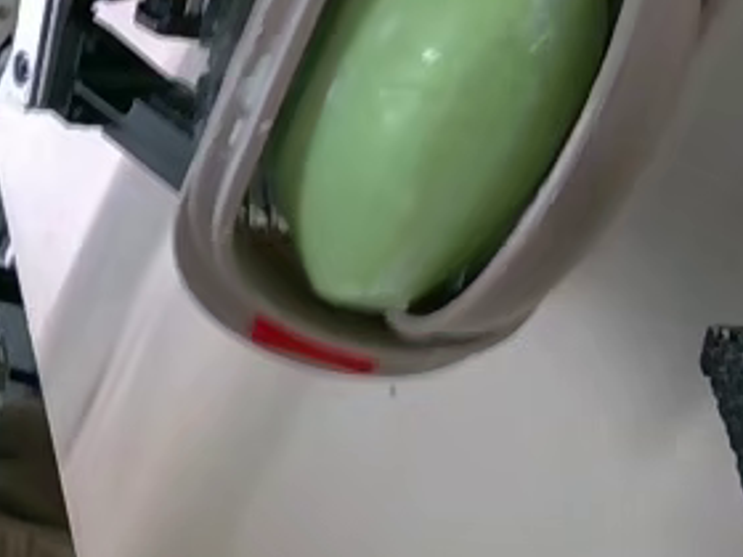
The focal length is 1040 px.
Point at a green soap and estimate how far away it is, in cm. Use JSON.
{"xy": [449, 64], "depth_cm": 9.8}
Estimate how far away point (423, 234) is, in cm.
10.5
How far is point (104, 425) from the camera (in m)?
0.445
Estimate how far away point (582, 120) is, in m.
0.100
